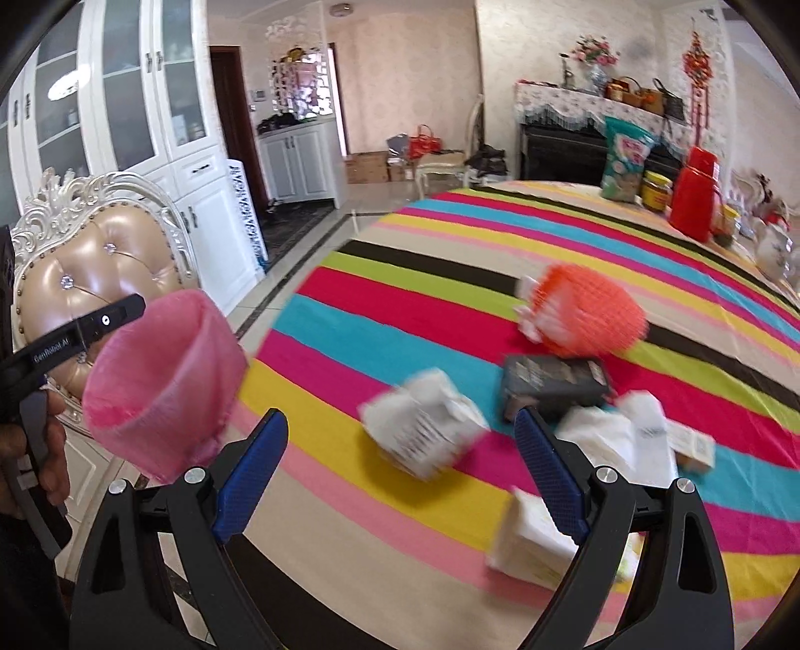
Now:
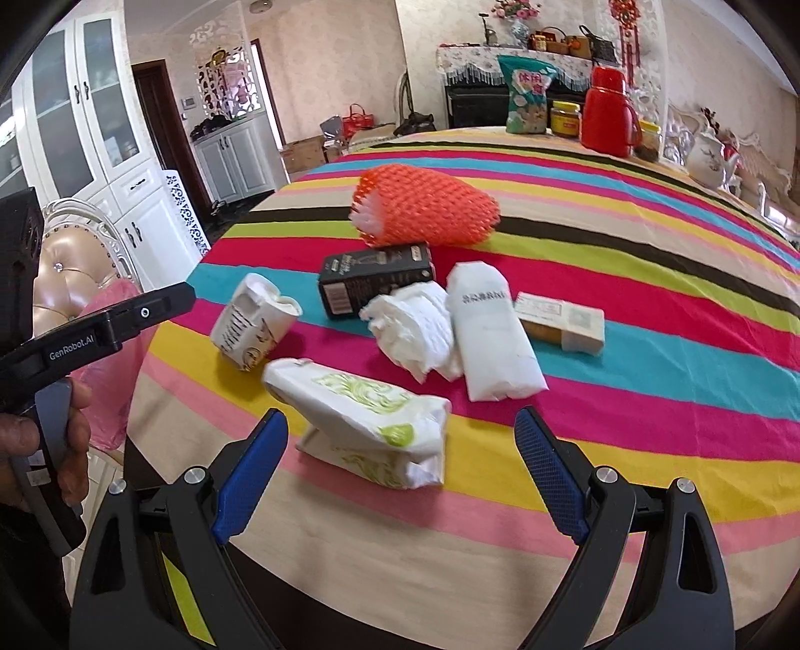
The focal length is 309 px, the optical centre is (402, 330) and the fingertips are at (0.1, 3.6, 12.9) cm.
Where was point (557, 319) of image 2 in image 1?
[687, 447]
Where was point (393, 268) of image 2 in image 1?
[581, 389]
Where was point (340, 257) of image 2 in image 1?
[524, 361]
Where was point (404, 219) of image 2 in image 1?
[591, 336]
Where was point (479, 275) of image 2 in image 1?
[650, 408]
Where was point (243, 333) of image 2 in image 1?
[433, 447]
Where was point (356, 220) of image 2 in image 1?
[541, 321]
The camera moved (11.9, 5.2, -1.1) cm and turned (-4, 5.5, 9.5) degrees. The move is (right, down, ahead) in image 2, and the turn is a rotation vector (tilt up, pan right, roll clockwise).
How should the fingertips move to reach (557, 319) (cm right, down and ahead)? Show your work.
In image 1: (687, 447)
Lens distortion: too large to triangulate
Depth by eye ~ 18.9 cm
Right of the camera ~ 10.4 cm
Down from the camera ~ -0.7 cm
Offset = (right, down, depth) - fingertips = (10.4, -0.7, 18.9) - (0.1, 3.6, 12.9) = (10.3, -4.3, 6.0) cm
Is that point where the fingertips would close? no
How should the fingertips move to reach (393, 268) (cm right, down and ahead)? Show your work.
In image 1: (581, 389)
Lens distortion: too large to triangulate
Depth by eye ~ 21.3 cm
Right of the camera = (x - centre x) * depth / focal length = (393 - 402) * 21.3 / 309 = -0.6 cm
Down from the camera = (y - centre y) * depth / focal length = (268 - 330) * 21.3 / 309 = -4.3 cm
Offset = (right, down, depth) - fingertips = (-0.6, -4.3, 21.3) - (0.1, 3.6, 12.9) = (-0.7, -7.9, 8.4) cm
Is that point where the fingertips would close? no
